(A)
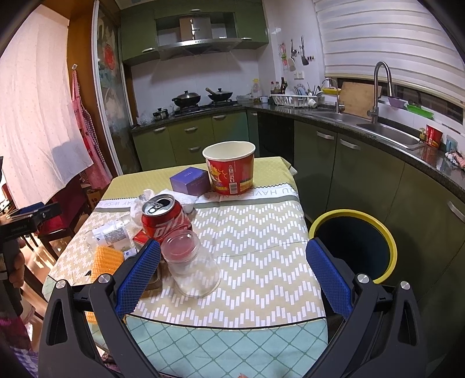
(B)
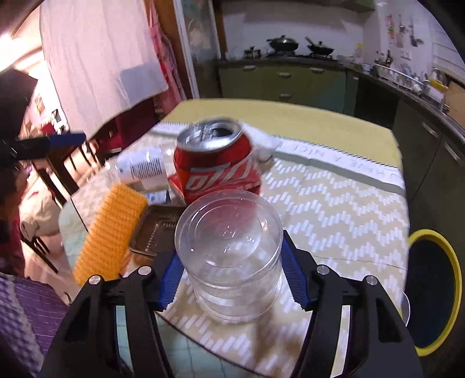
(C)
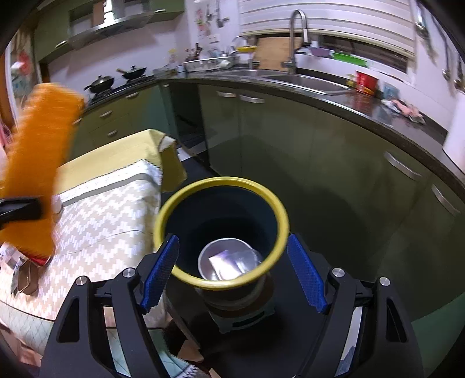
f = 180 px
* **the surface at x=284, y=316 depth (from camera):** 2 feet.
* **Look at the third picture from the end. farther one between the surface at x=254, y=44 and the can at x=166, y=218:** The surface at x=254, y=44.
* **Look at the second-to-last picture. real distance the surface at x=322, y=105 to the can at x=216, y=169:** 6 feet.
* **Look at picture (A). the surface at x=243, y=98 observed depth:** 7 feet.
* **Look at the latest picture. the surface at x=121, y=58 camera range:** 5 feet.
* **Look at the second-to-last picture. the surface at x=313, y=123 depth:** 1 foot.
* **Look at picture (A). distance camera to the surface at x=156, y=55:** 5 feet.
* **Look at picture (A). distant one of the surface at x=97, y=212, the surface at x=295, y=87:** The surface at x=295, y=87.
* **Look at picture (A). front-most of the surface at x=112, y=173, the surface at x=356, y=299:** The surface at x=356, y=299.
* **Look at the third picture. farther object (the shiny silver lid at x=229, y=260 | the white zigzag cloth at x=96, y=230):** The shiny silver lid.
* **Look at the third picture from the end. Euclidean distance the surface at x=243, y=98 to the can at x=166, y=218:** 8 feet.
